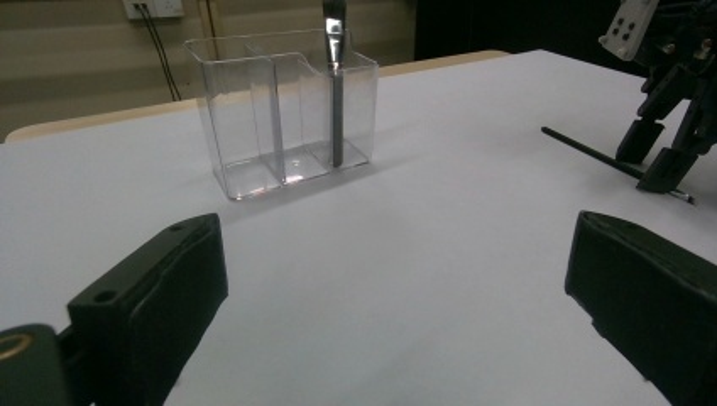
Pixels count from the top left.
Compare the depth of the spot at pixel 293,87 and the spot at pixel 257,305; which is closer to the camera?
The spot at pixel 257,305

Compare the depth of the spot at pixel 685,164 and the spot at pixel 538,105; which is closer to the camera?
The spot at pixel 685,164

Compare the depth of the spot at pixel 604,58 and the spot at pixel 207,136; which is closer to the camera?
The spot at pixel 207,136

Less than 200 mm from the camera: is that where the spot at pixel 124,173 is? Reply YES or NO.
NO

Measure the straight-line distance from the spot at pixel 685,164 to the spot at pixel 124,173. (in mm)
446 mm

